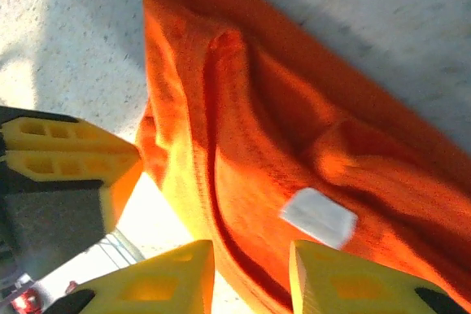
(1) With a forward move of 1.1 centimeters, do the fingertips end up beyond where they'd be level with the white label?
Solution: no
(2) Will moving the gripper forward by 3 centimeters overshoot the shirt near x=262, y=126 at the fingertips?
Solution: no
(3) Is it left or right that the white label needs to move in order to be horizontally centred in the image?
Solution: left
(4) Tell me whether the shirt near x=262, y=126 needs to go down or up in the image to reach the white label.
Solution: down
